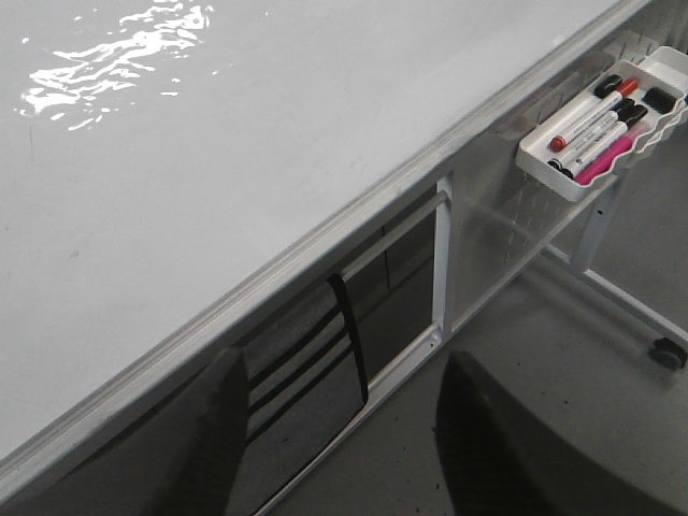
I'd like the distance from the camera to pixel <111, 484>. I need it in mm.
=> About 65 millimetres from the camera.
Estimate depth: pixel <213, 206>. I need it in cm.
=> Roughly 30.8 centimetres from the viewpoint.
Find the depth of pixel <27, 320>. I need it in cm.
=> Roughly 26.7 centimetres from the viewpoint.
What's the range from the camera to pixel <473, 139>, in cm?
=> Around 39.7 centimetres.
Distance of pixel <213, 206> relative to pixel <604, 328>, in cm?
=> About 109.4 centimetres apart.
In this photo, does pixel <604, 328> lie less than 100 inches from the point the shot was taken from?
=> yes
